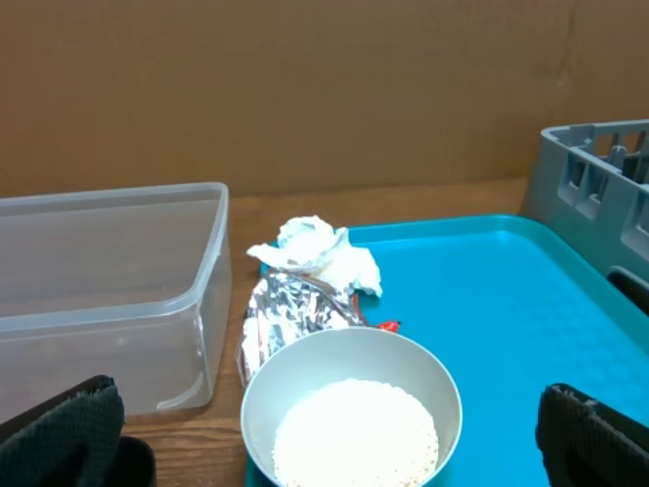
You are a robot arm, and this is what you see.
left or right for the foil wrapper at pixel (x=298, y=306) Left, no doubt.
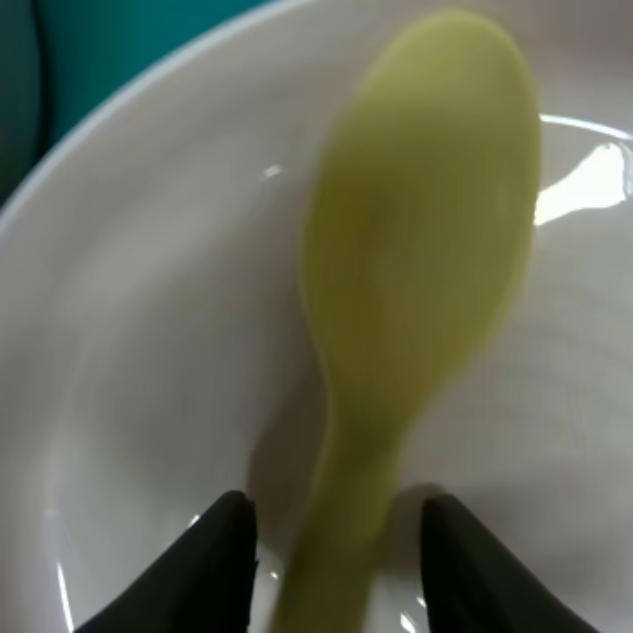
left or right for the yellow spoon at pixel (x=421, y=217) Right, no doubt.
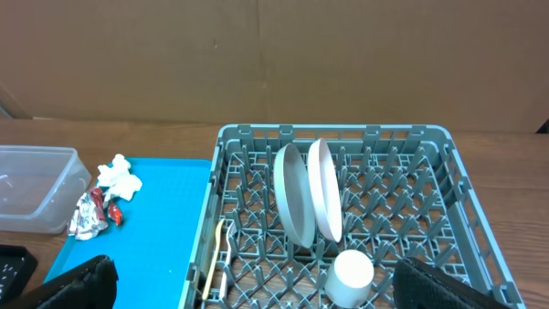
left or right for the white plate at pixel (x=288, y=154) Right, no doubt.
